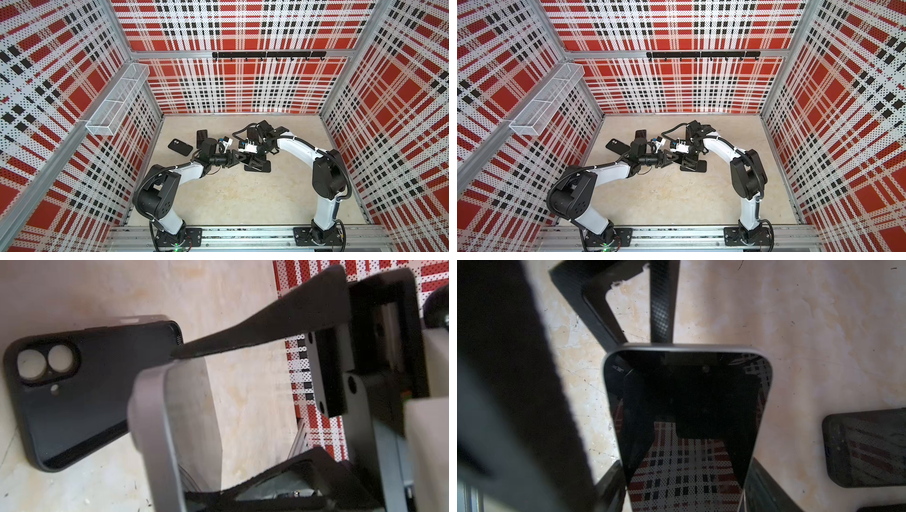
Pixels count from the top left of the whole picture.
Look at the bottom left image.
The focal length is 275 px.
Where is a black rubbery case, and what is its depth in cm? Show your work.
Pixel: (88, 389)
Edge pixels: (87, 328), (110, 443)
Size in the image = √((110 − 87)² + (443 − 328)²) = 117 px
Real size ≈ 7.7 cm
Distance from the camera = focal length × real size / size in the image = 275 × 7.7 / 117 = 18.1 cm
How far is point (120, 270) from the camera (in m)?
0.221
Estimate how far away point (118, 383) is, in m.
0.209
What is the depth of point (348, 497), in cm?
11.8
